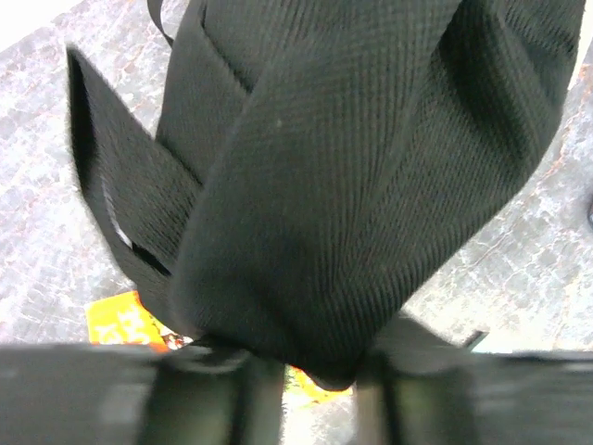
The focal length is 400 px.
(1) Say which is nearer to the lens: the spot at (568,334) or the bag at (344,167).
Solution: bag at (344,167)
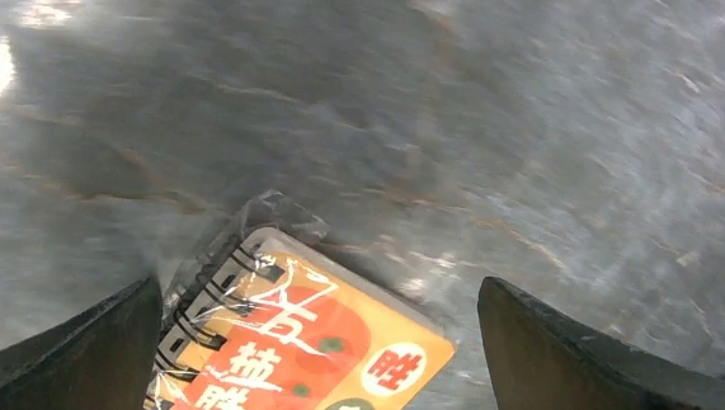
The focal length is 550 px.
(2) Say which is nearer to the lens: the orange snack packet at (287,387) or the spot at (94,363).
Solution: spot at (94,363)
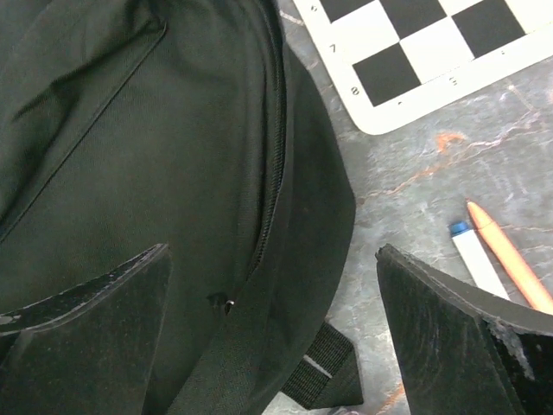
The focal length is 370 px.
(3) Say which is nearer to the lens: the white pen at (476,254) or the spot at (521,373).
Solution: spot at (521,373)
